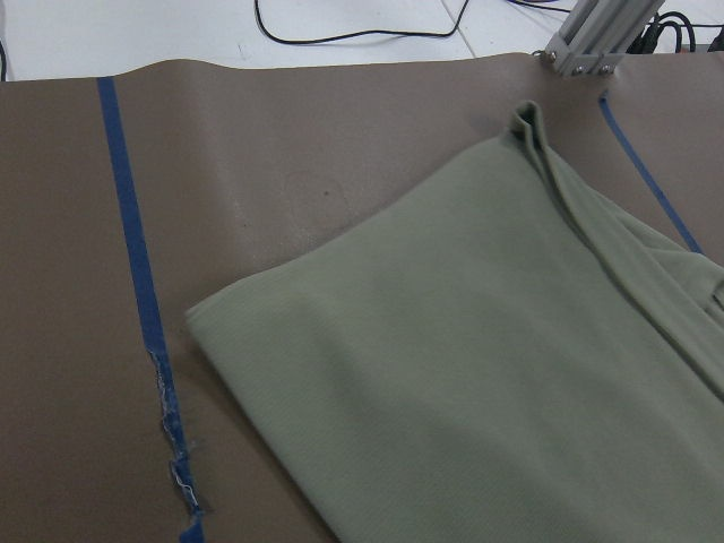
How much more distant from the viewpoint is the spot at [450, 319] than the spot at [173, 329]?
about 0.045 metres
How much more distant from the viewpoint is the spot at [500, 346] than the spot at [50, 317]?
about 0.057 metres
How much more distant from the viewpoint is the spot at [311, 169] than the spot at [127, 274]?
about 0.066 metres
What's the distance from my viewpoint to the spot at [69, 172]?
about 0.308 metres
